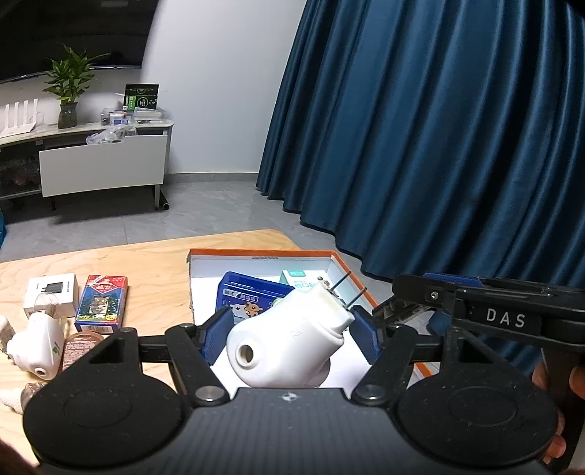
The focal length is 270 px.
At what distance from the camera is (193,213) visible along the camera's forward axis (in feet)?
4.247

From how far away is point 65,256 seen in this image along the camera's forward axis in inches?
12.27

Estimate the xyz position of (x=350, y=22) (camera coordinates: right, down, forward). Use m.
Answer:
(0.314, -1.210, 1.027)

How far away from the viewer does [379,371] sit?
0.069m

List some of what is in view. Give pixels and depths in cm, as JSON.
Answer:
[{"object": "cabinet", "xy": [102, 172], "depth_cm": 89.6}, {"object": "orange-rimmed box", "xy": [263, 253], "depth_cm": 37.2}, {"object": "blue curtain", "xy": [439, 146], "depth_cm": 84.8}]

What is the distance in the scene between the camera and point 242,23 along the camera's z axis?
3.738 ft

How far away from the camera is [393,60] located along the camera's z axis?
0.932m

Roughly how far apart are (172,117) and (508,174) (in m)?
1.607

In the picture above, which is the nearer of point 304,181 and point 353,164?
point 353,164

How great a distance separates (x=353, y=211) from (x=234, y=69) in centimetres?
108.1

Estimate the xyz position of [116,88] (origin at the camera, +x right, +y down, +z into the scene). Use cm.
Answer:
(-92.1, -86.1, 102.0)

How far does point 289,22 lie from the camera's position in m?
1.243

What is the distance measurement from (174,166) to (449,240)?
4.976 ft

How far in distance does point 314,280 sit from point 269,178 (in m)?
1.373

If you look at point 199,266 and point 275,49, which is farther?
point 275,49

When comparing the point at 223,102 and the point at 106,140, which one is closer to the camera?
the point at 106,140

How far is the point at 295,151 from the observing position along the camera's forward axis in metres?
1.511

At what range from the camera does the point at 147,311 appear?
0.288 metres
